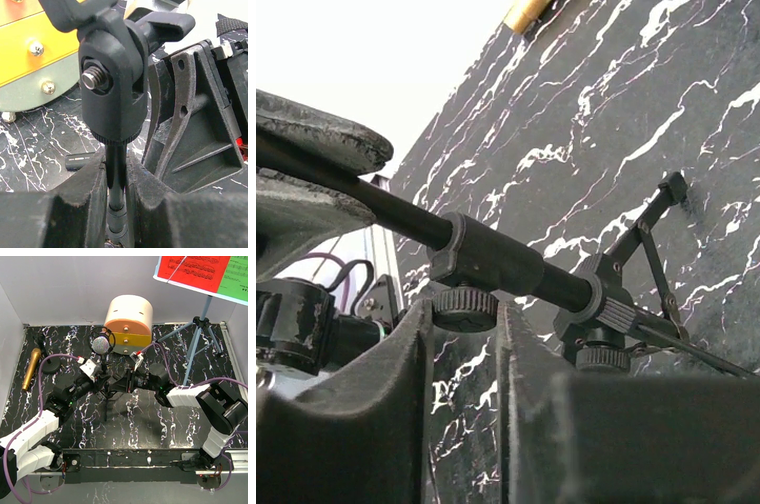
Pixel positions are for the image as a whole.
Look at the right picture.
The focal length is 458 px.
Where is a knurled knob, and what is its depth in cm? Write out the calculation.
Location: (464, 306)
Edge pixels: (434, 309), (496, 309)
Size in the image = 496 - 434 = 62 px
Real size: about 1.9 cm
Depth = focal length * real size / size in the image = 458 * 1.9 / 62 = 14.0 cm
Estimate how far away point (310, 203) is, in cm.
10.7
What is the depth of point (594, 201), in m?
0.33
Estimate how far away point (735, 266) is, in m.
0.23
